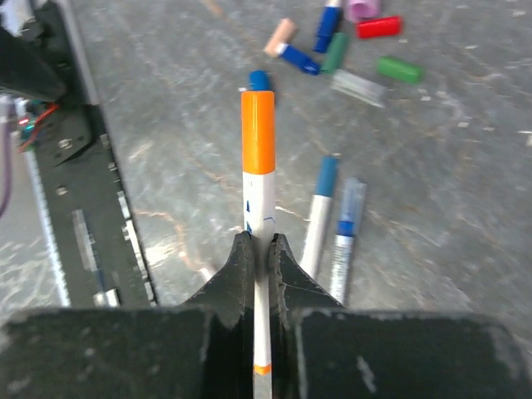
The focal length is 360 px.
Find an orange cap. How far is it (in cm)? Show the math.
Location: (256, 100)
Edge pixels: (257, 91), (258, 173)
Apparent size = √((258 − 257)² + (173 − 91)²) = 82 px
Real size ≈ 3.0 cm
Distance from the camera = focal length × real size ÷ apparent size = 360 × 3.0 ÷ 82 = 13.2 cm
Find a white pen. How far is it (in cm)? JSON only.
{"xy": [354, 190], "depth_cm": 27.0}
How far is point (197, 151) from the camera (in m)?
0.34
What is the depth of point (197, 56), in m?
0.34
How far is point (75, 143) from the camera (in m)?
0.40
